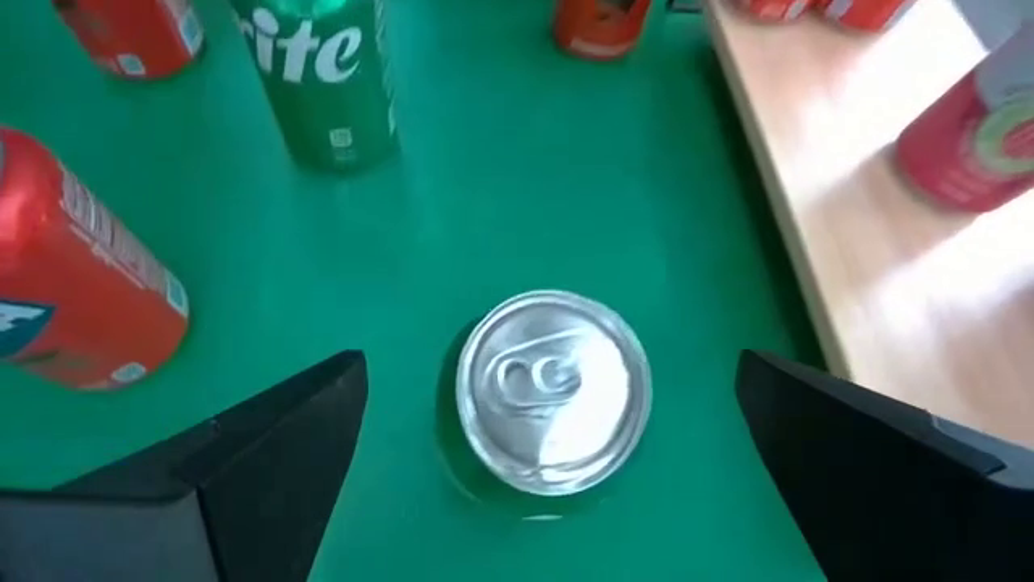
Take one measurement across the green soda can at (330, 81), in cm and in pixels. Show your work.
Physical size ≈ 5.8 cm
Edge pixels: (265, 89), (387, 75)
Size in pixels = √((387 - 265)² + (89 - 75)²) = 123 px
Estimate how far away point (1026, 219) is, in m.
0.296
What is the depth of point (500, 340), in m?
0.146
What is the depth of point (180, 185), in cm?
28.9
